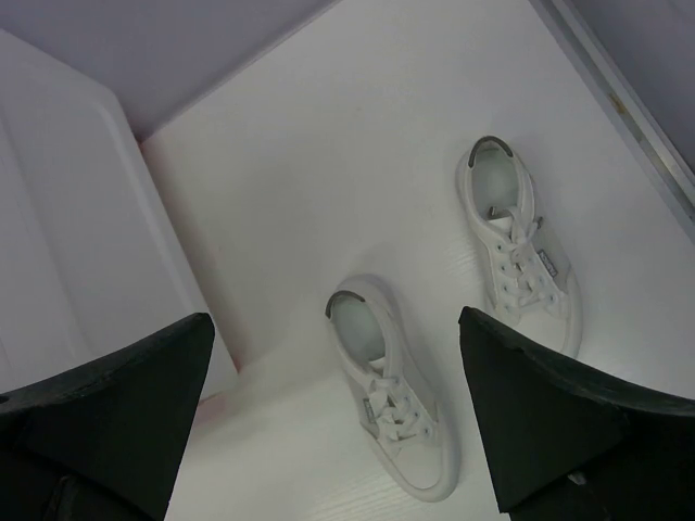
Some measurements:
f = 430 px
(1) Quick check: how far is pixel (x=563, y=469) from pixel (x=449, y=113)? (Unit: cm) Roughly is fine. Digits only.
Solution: 45
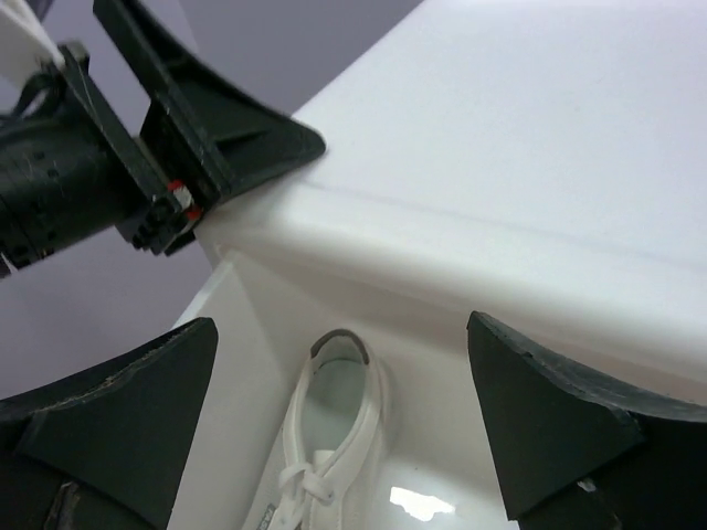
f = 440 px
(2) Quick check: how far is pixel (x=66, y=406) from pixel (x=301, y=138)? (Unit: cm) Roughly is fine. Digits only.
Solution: 19
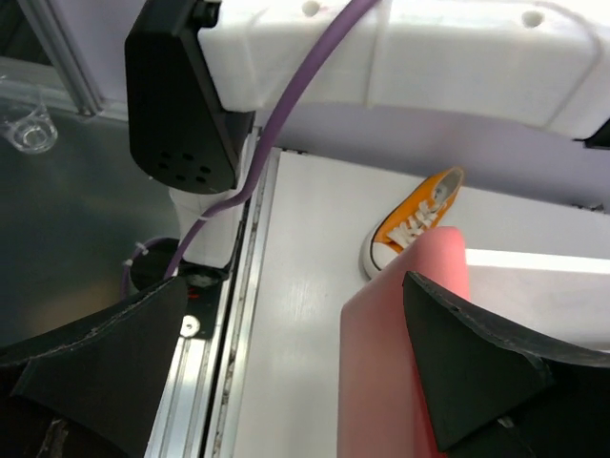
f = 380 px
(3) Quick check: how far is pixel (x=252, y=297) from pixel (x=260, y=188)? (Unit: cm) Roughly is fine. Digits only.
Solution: 19
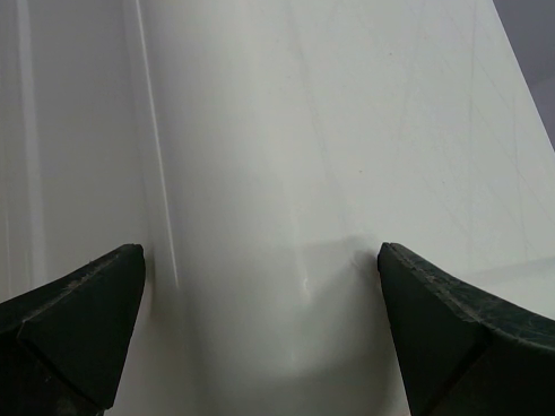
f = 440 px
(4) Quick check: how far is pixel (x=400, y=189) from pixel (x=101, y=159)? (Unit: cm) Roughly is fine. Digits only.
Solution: 11
